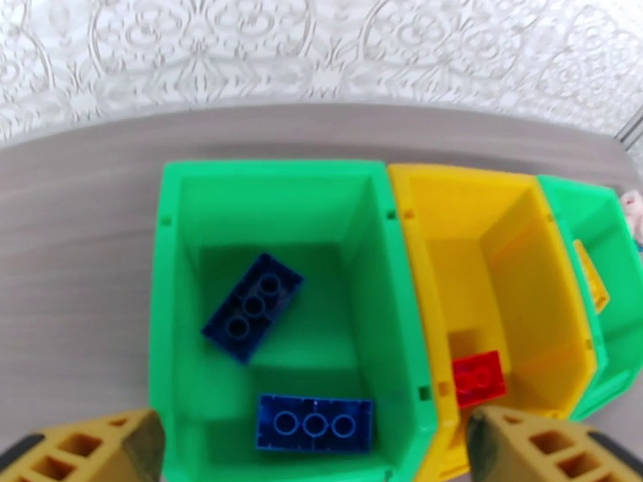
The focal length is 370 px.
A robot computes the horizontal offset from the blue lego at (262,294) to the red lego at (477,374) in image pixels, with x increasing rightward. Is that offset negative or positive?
positive
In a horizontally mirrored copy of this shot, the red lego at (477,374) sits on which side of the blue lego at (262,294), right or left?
left
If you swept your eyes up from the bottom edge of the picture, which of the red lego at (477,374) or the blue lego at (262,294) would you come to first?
the red lego
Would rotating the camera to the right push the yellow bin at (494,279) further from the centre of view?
no
